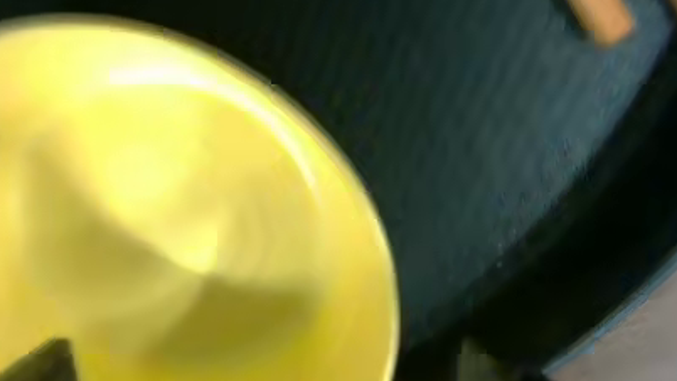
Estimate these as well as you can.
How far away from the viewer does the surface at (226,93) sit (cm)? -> Seen from the camera, the surface at (226,93) lies at a depth of 14.4 centimeters.
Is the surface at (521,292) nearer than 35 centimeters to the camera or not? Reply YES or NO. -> YES
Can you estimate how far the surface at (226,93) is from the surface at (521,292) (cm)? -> As the crow flies, the surface at (521,292) to the surface at (226,93) is 10.0 centimeters.
